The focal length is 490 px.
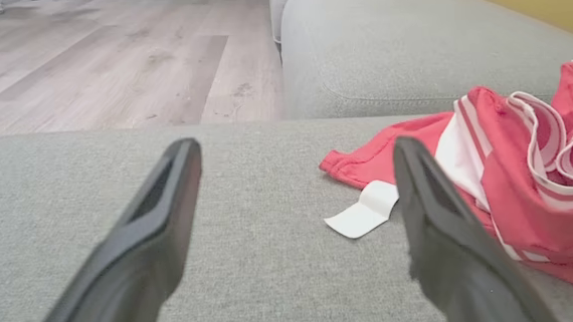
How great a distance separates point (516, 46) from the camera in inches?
30.14

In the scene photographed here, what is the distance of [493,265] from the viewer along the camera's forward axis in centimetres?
7.2

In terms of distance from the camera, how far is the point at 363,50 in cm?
78.3

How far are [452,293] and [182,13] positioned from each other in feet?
9.944

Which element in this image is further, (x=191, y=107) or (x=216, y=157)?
(x=191, y=107)

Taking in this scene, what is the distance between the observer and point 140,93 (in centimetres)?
165.3

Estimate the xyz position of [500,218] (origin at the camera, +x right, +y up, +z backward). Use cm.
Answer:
(11.3, -3.0, -26.2)

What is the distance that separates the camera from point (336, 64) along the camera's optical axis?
2.488ft

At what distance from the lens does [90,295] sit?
0.070 m

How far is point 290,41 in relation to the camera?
3.882ft

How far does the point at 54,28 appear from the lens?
8.418 ft

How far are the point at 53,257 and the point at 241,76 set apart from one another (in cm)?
155.4

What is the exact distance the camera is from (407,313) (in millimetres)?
248

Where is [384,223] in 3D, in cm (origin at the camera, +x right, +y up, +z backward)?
(6.1, -3.8, -31.0)

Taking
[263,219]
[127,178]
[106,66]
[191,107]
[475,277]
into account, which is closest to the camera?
[475,277]

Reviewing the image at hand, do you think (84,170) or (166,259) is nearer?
(166,259)

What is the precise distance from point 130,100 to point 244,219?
1390 millimetres

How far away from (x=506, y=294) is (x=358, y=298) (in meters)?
0.195

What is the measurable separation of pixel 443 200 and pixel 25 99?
1777 mm

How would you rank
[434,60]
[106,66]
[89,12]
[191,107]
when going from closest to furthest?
[434,60] < [191,107] < [106,66] < [89,12]

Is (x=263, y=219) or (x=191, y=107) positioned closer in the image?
(x=263, y=219)

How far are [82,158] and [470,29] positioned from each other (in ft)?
2.323

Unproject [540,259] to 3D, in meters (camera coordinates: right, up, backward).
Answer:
(0.135, -0.052, -0.263)
